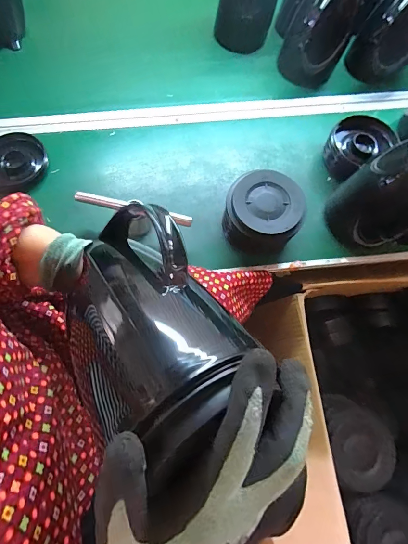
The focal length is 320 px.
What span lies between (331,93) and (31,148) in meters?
0.672

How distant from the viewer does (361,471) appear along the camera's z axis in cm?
63.9

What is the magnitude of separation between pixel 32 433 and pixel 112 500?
15.4 centimetres

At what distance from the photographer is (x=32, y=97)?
0.738 meters

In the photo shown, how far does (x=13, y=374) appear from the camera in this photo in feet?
0.897

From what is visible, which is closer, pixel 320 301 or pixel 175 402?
pixel 175 402

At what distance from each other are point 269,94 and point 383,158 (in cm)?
34.9

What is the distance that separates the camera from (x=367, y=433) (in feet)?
2.093

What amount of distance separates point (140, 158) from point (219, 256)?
25.2 cm

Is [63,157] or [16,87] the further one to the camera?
[16,87]

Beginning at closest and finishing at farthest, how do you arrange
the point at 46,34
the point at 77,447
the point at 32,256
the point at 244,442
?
the point at 244,442 < the point at 32,256 < the point at 77,447 < the point at 46,34

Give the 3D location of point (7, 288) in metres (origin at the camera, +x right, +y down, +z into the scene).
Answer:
(-0.206, 0.016, 0.320)

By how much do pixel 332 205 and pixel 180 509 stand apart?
1.848 feet

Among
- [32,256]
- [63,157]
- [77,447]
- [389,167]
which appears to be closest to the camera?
[32,256]

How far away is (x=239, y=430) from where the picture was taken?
0.572 feet

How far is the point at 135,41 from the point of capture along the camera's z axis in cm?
73.6

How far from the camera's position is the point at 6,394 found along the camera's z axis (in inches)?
10.12

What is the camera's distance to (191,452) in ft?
0.585

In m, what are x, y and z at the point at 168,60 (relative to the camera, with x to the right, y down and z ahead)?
(-0.087, -0.524, 0.728)

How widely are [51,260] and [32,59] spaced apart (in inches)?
27.80

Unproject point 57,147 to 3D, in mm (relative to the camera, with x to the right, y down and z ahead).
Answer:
(-300, -256, 598)

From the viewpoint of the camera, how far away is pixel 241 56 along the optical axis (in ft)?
2.381

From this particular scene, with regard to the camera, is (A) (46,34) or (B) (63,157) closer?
(B) (63,157)
